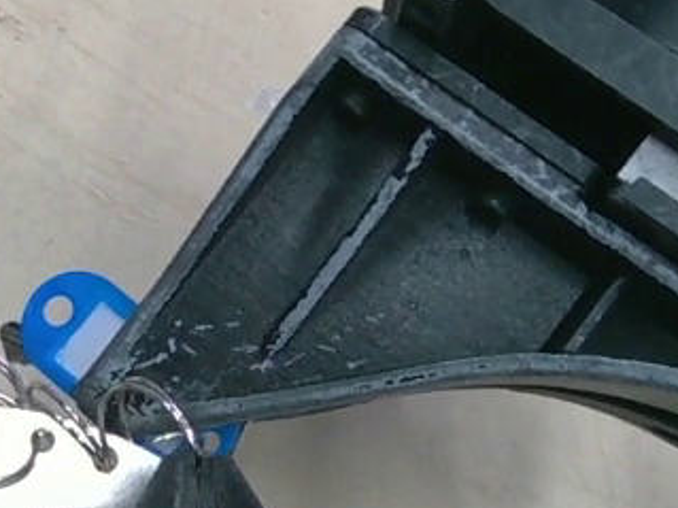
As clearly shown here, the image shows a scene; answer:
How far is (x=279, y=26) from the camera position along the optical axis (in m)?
0.324

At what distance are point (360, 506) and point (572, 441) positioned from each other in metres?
0.084

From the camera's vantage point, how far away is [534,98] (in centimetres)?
15.5

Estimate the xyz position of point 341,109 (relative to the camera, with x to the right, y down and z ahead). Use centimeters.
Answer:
(0.0, -2.5, 16.3)

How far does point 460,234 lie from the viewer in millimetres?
164

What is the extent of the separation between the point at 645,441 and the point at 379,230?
18.4cm

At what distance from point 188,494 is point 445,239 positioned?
0.069 m

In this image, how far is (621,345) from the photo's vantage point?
0.509 ft

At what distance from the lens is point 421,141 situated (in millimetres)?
156

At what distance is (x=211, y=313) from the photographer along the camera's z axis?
0.537 feet

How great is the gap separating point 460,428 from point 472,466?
1.1 centimetres

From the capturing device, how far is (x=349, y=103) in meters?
0.163

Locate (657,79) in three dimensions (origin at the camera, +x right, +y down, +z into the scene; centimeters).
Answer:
(4.6, -2.6, 14.4)

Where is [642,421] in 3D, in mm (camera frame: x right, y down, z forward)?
(57, 32, 183)

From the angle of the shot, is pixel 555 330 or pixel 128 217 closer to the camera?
pixel 555 330

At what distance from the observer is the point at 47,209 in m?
0.238

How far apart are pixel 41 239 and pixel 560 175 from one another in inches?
5.41

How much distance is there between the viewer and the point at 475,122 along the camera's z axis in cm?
15.3

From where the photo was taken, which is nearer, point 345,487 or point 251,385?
point 251,385

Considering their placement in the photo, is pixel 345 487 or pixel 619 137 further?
pixel 345 487
